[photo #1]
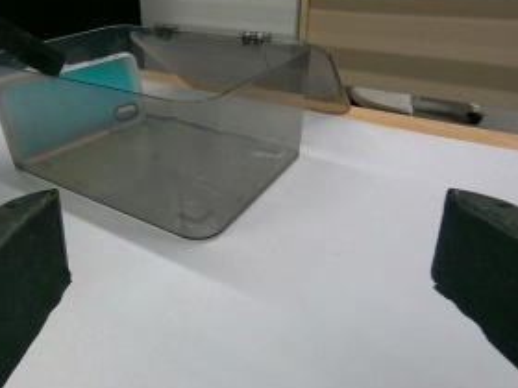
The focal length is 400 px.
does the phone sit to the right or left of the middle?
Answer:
left
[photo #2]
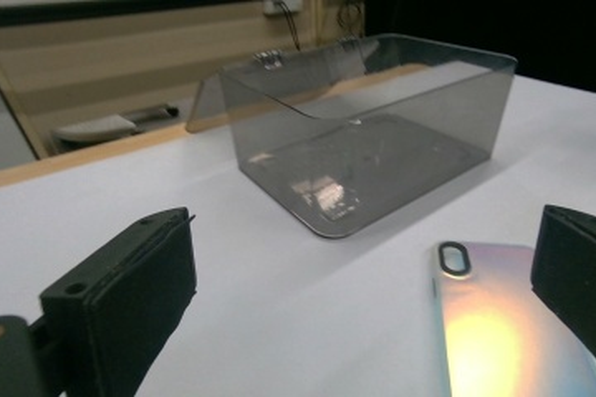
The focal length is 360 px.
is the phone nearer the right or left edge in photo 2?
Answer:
right
